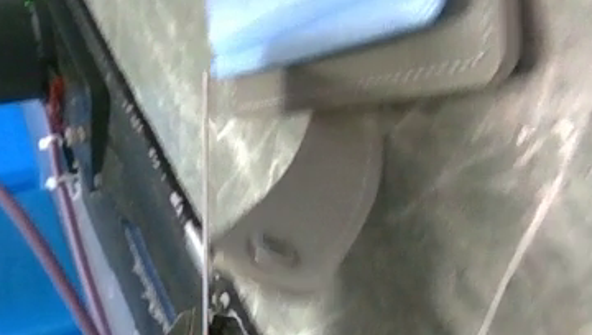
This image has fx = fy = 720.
lens-to-point at (209, 69) distance:
22.8 centimeters
lens-to-point at (9, 27) distance:
39.0 centimeters
straight-line distance the point at (326, 307) to the point at (23, 82):
28.4 centimeters
which nearer the point at (37, 114) vs the point at (326, 307):
the point at (326, 307)
farther from lens, the point at (23, 82) or the point at (566, 234):
the point at (23, 82)
distance the point at (209, 69) to the point at (9, 27):
21.3 centimeters
direct distance the point at (104, 45)–the point at (566, 234):
28.4 centimeters
